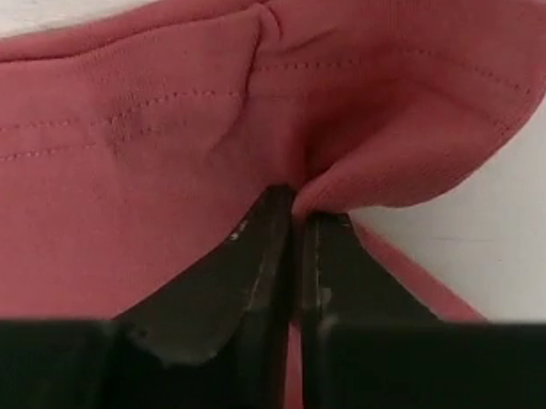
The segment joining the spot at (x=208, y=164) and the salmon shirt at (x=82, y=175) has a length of 26 millimetres.
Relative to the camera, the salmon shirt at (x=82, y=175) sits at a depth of 145 millimetres.
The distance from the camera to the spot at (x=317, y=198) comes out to 130 millimetres.
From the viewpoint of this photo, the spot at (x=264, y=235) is 115 millimetres away.
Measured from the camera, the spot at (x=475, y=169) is 136 millimetres away.
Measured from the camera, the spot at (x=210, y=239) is 152 millimetres away.
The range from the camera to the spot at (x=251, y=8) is 121 millimetres.
